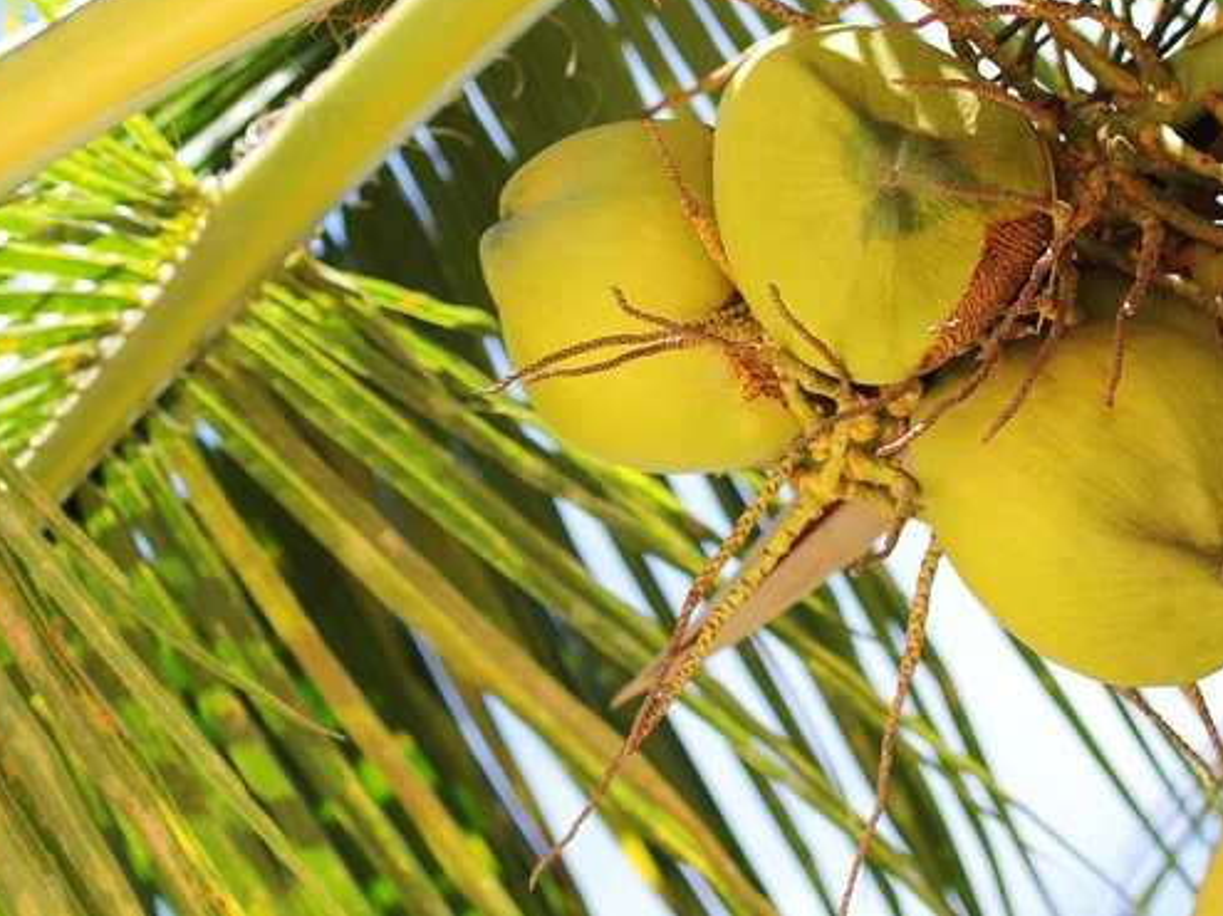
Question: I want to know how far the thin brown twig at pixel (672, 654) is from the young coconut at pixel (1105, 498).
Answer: 0.27 m

